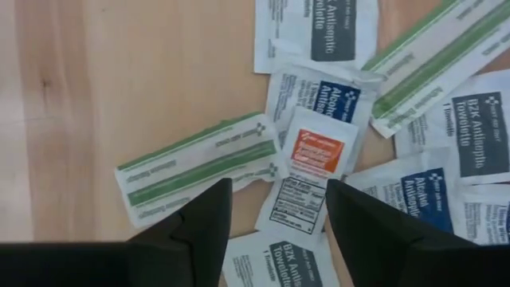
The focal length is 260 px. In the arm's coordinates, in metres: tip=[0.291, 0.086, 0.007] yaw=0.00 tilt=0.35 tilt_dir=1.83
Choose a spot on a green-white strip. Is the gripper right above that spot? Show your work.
Green-white strip: at (263, 150)
Spot straight below the gripper: (279, 182)
Error right in the image ≈ -0.007 m
Error up in the image ≈ 0.015 m
Image right, in the arm's axes = (cos(yaw), sin(yaw)) = (cos(0.00), sin(0.00)) = (1.000, 0.000)
Image up, in the arm's axes = (-sin(yaw), cos(yaw)) = (0.000, 1.000)
Move = error right × image right + error up × image up = -0.007 × (1.000, 0.000) + 0.015 × (0.000, 1.000) = (-0.007, 0.015) m
Goal = tip + move = (0.291, 0.086) + (-0.007, 0.015) = (0.284, 0.101) m
Length of the move = √((-0.007)² + 0.015²) = 0.017 m
Lined up (within 0.02 m)? 0.017 < 0.02, so yes
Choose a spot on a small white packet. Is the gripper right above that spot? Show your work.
Small white packet: at (321, 136)
Spot straight below the gripper: (279, 182)
Error right in the image ≈ 0.020 m
Error up in the image ≈ 0.022 m
Image right, in the arm's axes = (cos(yaw), sin(yaw)) = (cos(0.00), sin(0.00)) = (1.000, 0.000)
Image up, in the arm's axes = (-sin(yaw), cos(yaw)) = (0.000, 1.000)
Move = error right × image right + error up × image up = 0.020 × (1.000, 0.000) + 0.022 × (0.000, 1.000) = (0.020, 0.022) m
Goal = tip + move = (0.291, 0.086) + (0.020, 0.022) = (0.311, 0.108) m
Length of the move = √(0.020² + 0.022²) = 0.030 m
Lined up (within 0.02 m)? 0.030 ≥ 0.02, so no
